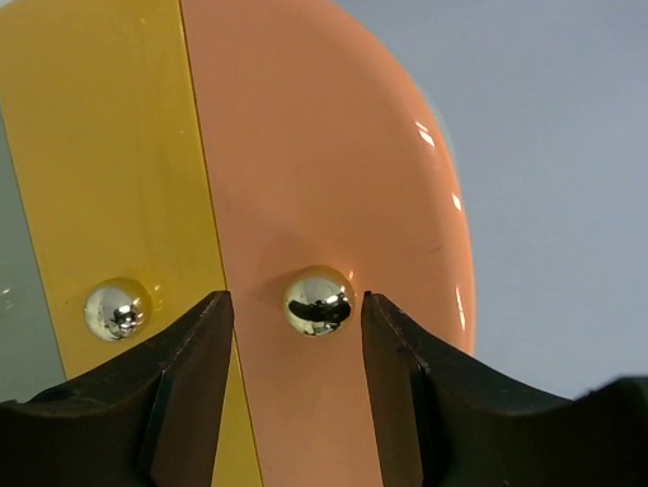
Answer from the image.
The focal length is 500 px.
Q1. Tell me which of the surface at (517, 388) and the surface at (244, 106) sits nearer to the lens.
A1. surface at (517, 388)

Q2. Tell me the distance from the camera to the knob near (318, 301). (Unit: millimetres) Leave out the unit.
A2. 151

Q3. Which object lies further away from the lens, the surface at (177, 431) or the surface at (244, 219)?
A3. surface at (244, 219)

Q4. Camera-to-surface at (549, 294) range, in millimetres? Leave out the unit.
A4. 478

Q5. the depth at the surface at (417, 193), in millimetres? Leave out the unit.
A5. 149

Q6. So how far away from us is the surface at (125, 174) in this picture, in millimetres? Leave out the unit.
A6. 168

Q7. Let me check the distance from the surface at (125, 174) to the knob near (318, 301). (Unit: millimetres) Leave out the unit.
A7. 80

